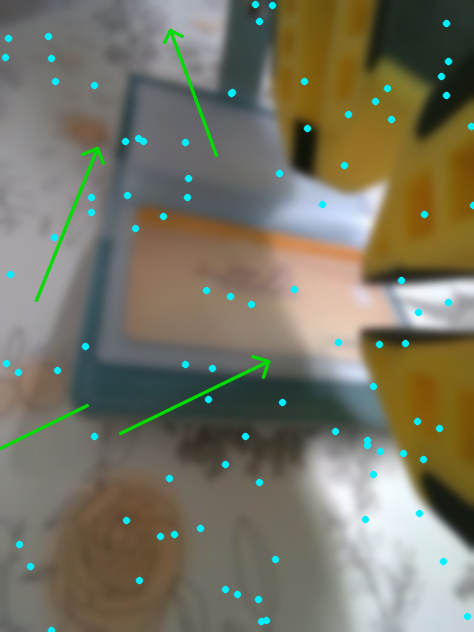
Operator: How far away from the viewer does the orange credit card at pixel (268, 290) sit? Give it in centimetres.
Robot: 12
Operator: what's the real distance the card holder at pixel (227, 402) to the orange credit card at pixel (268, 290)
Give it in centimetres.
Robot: 4
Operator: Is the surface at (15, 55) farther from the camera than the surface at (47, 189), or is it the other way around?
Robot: surface at (15, 55)
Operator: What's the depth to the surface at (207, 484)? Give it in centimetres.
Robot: 9
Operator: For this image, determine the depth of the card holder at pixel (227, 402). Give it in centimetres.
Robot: 9
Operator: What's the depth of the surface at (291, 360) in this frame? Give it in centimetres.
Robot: 10
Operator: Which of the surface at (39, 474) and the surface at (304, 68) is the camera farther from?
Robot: surface at (304, 68)
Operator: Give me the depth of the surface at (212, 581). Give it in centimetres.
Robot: 8
